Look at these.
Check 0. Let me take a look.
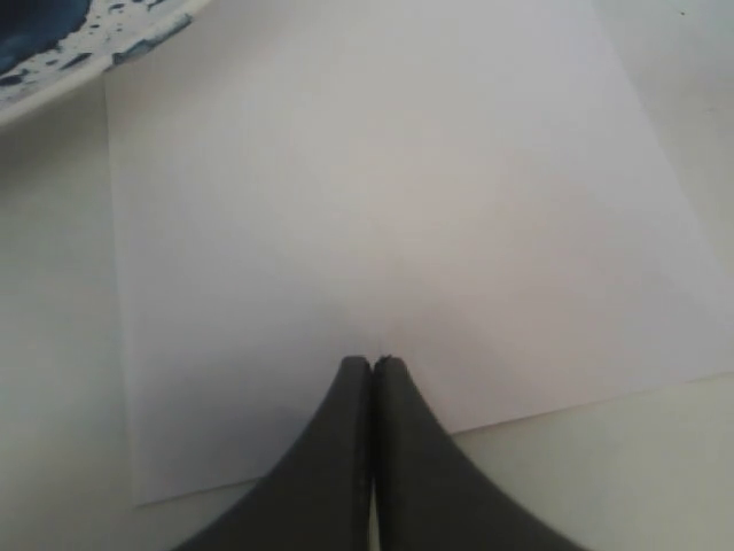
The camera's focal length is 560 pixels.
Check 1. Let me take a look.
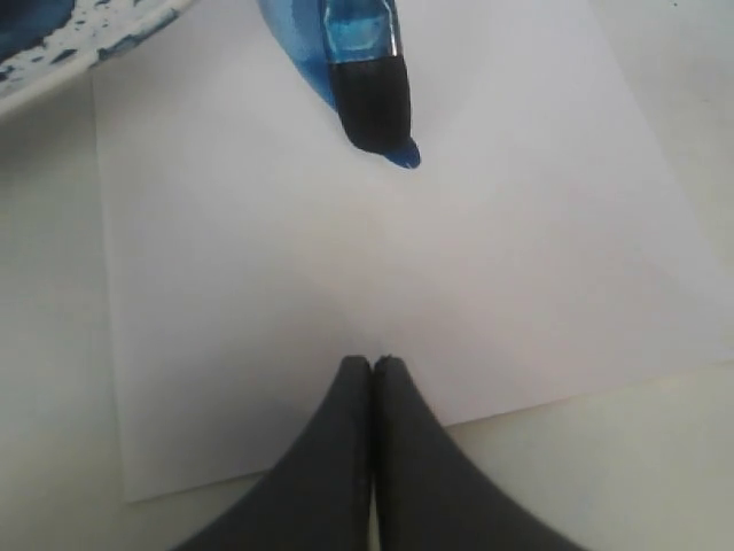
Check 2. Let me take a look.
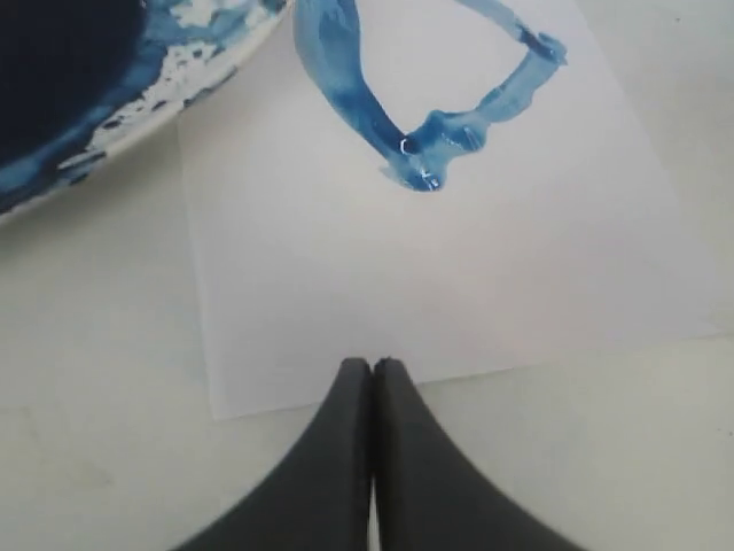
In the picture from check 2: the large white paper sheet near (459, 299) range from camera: 185 mm
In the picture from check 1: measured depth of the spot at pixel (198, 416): 113 mm
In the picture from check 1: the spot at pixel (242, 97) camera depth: 155 mm
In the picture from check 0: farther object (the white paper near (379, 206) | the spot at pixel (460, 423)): the white paper near (379, 206)
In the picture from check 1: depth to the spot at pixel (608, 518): 142 mm
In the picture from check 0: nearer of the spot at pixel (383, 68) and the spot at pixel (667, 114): the spot at pixel (383, 68)
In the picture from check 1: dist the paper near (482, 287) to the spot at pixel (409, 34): 95 mm
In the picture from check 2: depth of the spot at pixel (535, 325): 190 mm
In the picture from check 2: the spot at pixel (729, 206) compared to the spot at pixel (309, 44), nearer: the spot at pixel (309, 44)
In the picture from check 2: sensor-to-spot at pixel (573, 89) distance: 259 mm
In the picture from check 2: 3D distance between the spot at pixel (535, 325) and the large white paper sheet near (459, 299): 28 mm
